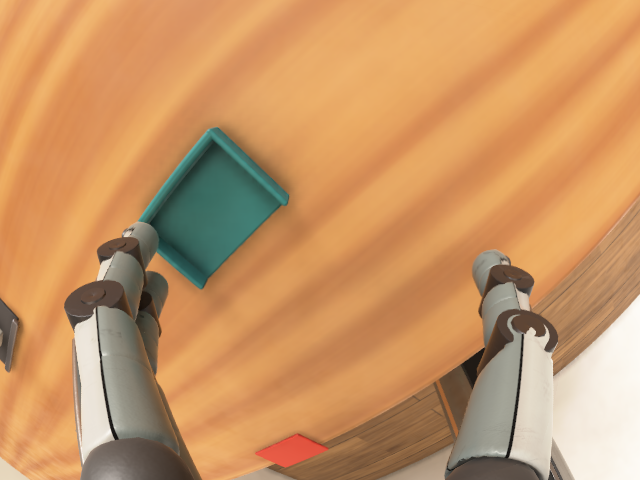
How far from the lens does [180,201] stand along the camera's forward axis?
0.16 meters

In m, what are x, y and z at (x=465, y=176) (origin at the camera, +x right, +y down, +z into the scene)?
(0.077, -0.034, 0.157)

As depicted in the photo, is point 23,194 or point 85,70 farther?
point 23,194

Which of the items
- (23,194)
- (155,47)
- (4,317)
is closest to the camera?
(155,47)

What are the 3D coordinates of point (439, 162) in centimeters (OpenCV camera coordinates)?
(6.1, -4.0, 15.4)

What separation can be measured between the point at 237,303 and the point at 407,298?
102mm

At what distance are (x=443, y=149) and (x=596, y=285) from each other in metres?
1.78

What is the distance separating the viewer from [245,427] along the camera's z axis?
24.0cm

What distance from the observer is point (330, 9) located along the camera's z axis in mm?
123

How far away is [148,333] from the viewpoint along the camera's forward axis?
9.5cm

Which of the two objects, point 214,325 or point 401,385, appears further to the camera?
point 401,385

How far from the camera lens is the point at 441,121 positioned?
145 mm

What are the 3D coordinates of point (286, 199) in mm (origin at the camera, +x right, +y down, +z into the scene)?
(-16, -19, 149)

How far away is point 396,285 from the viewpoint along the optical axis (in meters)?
0.18

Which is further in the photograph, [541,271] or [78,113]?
[541,271]

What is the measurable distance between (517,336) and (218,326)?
17.1 cm

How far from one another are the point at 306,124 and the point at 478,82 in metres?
0.09

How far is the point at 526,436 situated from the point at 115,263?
0.11 meters

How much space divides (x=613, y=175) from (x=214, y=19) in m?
0.26

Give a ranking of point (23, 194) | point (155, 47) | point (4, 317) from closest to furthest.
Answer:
1. point (155, 47)
2. point (23, 194)
3. point (4, 317)

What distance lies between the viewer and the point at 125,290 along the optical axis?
0.08 metres

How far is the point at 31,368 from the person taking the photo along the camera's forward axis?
22.4 centimetres

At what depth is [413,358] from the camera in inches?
8.18
